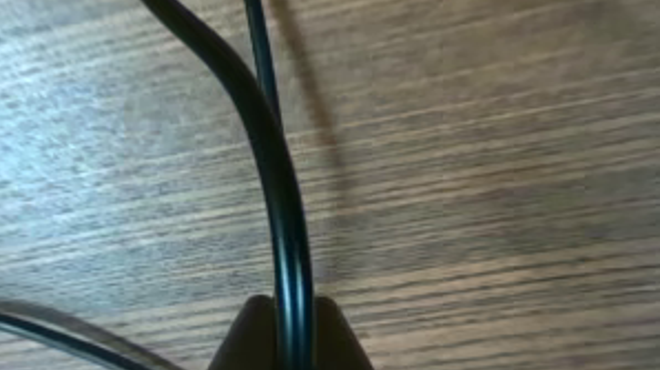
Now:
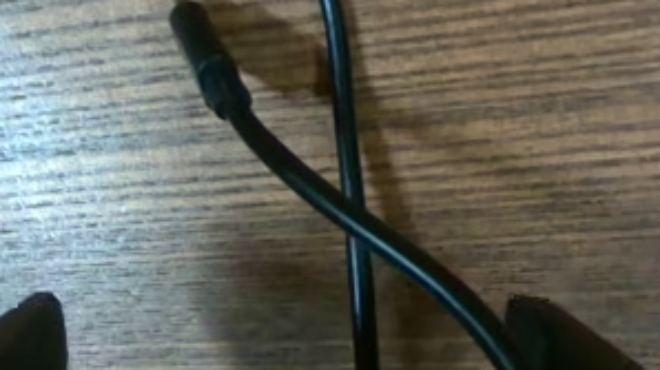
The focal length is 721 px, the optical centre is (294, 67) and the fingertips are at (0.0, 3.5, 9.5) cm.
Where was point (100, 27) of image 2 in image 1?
out of view
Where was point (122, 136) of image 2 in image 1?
[85, 9]
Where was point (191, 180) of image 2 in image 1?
[141, 35]
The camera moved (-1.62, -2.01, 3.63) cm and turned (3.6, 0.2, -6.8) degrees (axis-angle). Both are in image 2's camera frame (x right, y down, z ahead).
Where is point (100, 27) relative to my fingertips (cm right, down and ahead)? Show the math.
Same point in image 1: out of view, so can't triangulate
Estimated depth ≈ 12.6 cm
Right of the camera = (x - centre x) × depth / focal length = (100 - 294) × 12.6 / 721 = -3.4 cm
Down from the camera = (y - centre y) × depth / focal length = (27 - 67) × 12.6 / 721 = -0.7 cm
Offset = (right, down, depth) - fingertips = (-3.4, -0.7, 12.6) - (0.0, 3.5, 9.5) = (-3.4, -4.2, 3.1) cm
Is that point where the fingertips would close? no
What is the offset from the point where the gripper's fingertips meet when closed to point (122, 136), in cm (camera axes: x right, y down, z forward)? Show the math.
Same point in image 1: (85, 9)
Lens distortion: small
Corrected for the turn = (85, 9) rotated by (-3.6, -0.2, 6.8) degrees = (89, 30)
Parallax in y = 30 - 136 = -106 px
Pixels from centre = 30 - 67 = -37 px
Depth = (focal length × move down - pixels from centre × move ahead) / parallax = (721 × (-2.01) - (-37) × 3.63) / (-106) = (-1449.21 - (-134.31)) / (-106) = -1314.9 / (-106) = 12.4 cm
Right of the camera = (x - centre x) × depth / focal length = (122 - 294) × 12.4 / 721 = -3.0 cm
Down from the camera = (y - centre y) × depth / focal length = (136 - 67) × 12.4 / 721 = 1.2 cm
Offset = (right, down, depth) - fingertips = (-3.0, 1.2, 12.4) - (0.0, 3.5, 9.5) = (-3.0, -2.3, 2.9) cm
Is that point where the fingertips would close? no
